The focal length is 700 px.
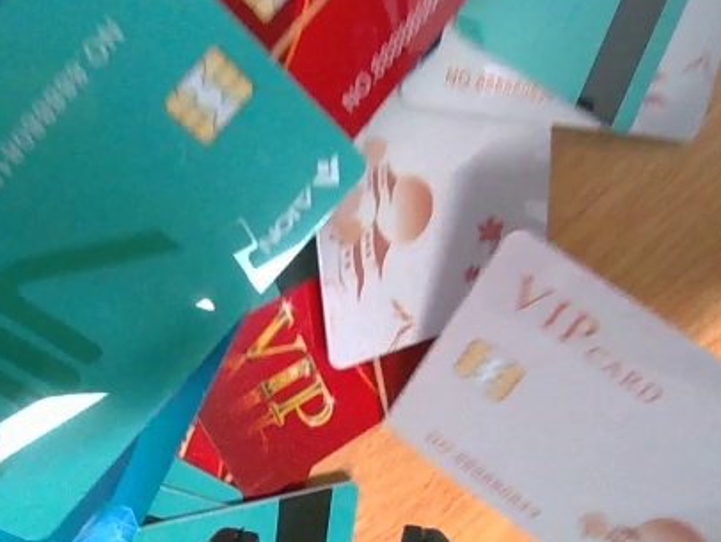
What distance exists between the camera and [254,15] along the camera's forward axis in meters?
0.10

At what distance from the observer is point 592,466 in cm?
13.1

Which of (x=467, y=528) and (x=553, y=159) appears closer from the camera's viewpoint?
(x=553, y=159)

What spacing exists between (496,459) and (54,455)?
8.3cm

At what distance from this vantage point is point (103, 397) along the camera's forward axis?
0.357ft

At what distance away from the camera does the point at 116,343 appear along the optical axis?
107 millimetres

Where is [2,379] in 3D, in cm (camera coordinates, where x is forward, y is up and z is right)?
(10.1, -1.6, -5.4)

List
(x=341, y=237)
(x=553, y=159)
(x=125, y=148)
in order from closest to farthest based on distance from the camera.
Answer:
(x=125, y=148) < (x=341, y=237) < (x=553, y=159)

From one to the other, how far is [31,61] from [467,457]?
0.348 ft

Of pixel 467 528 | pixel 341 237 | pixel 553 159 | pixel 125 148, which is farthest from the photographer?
pixel 467 528

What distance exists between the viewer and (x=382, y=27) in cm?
11.1

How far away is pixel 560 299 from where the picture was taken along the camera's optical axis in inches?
4.98

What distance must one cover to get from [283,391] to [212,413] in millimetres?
15

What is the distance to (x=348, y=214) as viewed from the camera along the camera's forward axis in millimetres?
125

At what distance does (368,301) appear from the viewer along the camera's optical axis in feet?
0.44

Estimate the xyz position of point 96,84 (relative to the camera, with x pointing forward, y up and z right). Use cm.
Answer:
(9.3, 2.5, -3.5)

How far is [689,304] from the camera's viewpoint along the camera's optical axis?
19.3 cm

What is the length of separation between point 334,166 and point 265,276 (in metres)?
0.02

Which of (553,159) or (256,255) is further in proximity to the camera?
(553,159)

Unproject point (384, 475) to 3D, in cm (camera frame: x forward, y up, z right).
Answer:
(15.7, -4.7, 0.5)

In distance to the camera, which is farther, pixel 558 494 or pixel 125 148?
pixel 558 494

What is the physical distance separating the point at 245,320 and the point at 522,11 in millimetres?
74
